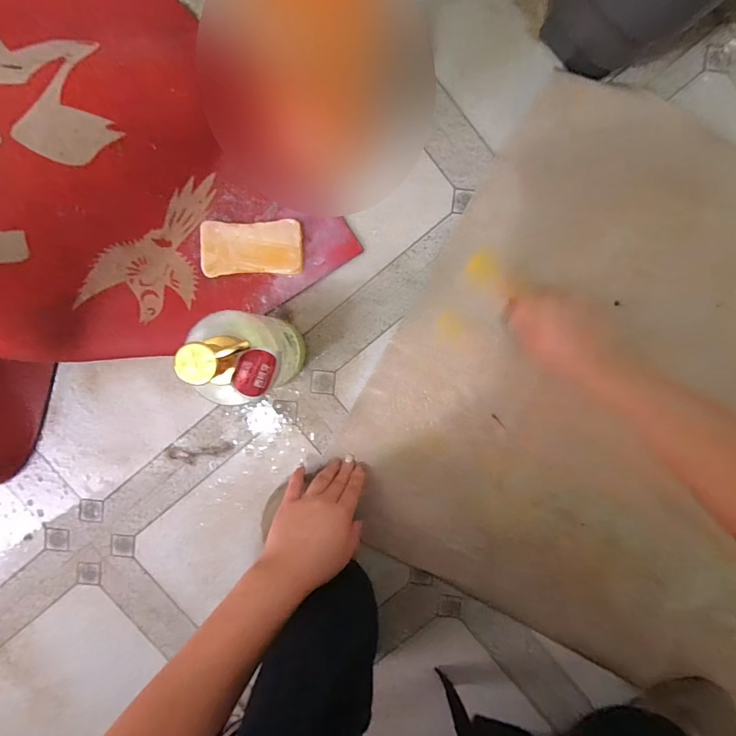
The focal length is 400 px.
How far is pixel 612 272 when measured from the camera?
17.68 inches

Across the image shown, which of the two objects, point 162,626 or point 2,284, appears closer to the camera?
point 2,284

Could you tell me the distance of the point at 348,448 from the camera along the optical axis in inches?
18.11

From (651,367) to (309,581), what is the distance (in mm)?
422

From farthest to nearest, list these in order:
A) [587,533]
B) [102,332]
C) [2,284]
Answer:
[587,533], [102,332], [2,284]

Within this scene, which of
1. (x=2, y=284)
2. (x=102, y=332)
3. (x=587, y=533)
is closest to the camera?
(x=2, y=284)

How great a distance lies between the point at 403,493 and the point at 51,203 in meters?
0.451

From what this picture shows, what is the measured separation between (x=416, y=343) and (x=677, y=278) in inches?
11.69

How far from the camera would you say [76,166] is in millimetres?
359

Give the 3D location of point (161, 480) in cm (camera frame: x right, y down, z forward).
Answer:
(-23.8, 13.0, 46.7)

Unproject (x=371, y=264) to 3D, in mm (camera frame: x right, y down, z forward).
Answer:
(4, -114, 447)

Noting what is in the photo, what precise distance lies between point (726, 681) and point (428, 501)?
1.269ft

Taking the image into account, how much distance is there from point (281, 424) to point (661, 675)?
525 mm

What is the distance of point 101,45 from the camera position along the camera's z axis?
394mm

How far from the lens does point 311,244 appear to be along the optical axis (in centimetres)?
43.9

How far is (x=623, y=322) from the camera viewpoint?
45.2cm

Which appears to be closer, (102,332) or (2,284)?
(2,284)

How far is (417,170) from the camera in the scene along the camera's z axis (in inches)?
17.06

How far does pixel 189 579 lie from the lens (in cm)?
47.8

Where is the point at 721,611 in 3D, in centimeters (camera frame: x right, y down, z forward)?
(40.9, 28.2, 46.8)

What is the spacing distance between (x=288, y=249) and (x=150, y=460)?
288 millimetres

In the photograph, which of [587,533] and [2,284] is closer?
[2,284]

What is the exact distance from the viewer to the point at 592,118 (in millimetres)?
425
